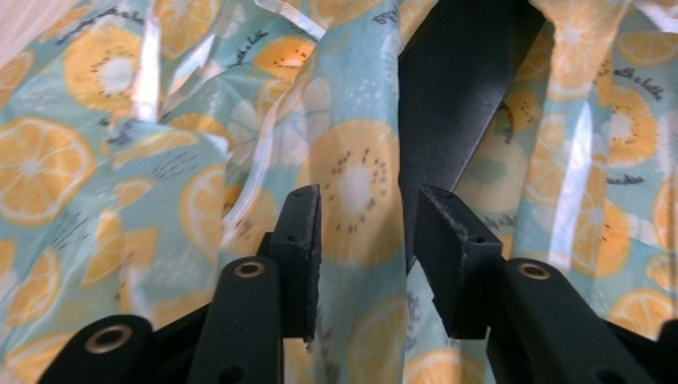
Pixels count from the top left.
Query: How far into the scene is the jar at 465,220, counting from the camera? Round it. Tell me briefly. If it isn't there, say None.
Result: None
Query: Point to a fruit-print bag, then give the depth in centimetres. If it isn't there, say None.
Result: 103,178, 15cm
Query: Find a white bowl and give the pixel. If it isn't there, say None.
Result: None
